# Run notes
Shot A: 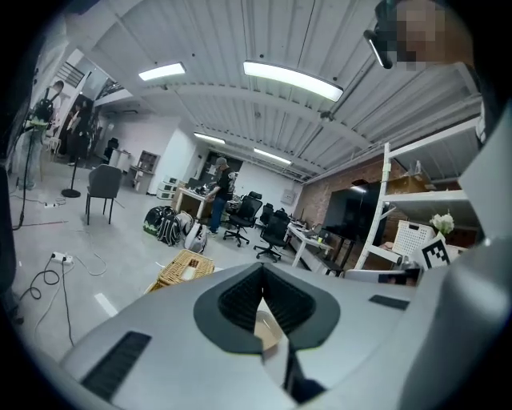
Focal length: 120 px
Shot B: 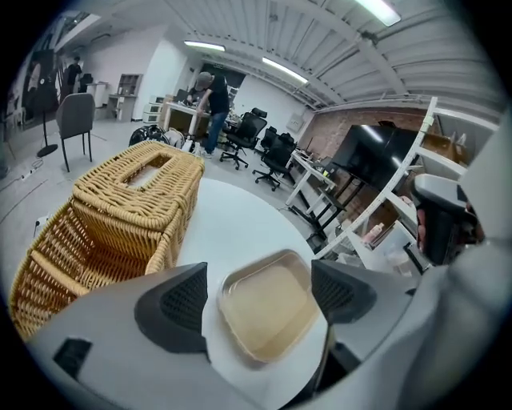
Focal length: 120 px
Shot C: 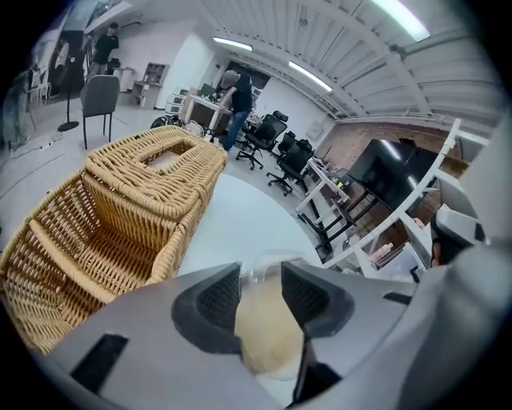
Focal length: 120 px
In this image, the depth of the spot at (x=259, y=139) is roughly 2.3 m.
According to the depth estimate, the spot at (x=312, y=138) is 4.1 m from the camera.
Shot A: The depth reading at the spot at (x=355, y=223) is 1.2 m.
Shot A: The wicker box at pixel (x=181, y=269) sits 0.3 m from the camera.
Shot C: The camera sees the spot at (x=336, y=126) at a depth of 3.4 m.
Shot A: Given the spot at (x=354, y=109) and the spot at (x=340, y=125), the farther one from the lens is the spot at (x=340, y=125).
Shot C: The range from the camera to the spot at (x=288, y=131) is 4.1 m.
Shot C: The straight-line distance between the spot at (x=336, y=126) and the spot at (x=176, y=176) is 5.2 m.
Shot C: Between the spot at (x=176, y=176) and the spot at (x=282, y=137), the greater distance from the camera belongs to the spot at (x=282, y=137).
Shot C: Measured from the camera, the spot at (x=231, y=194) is 0.3 m away.
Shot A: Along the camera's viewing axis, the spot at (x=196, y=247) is 1.5 m out.
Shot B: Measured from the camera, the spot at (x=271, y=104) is 3.6 m away.
